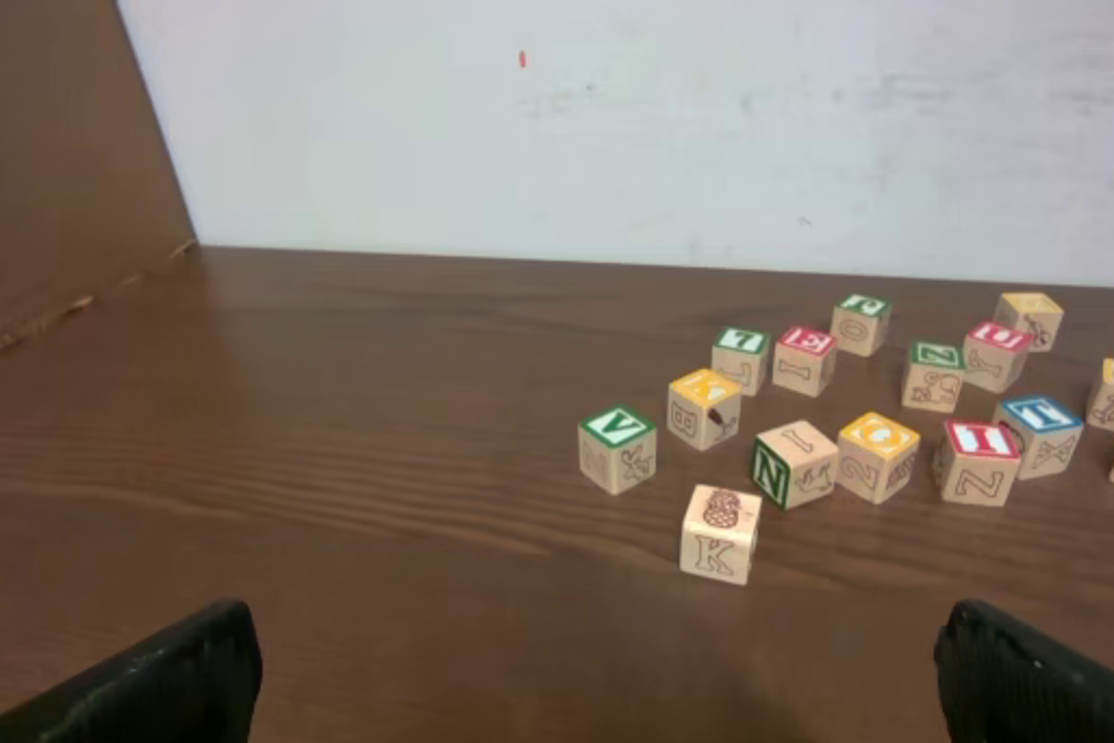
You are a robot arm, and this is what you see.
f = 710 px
What gripper opening do I need for the pale block at (795, 455)?
[1] 88 millimetres
[2] 43 millimetres
[3] 183 millimetres
Answer:
[2] 43 millimetres
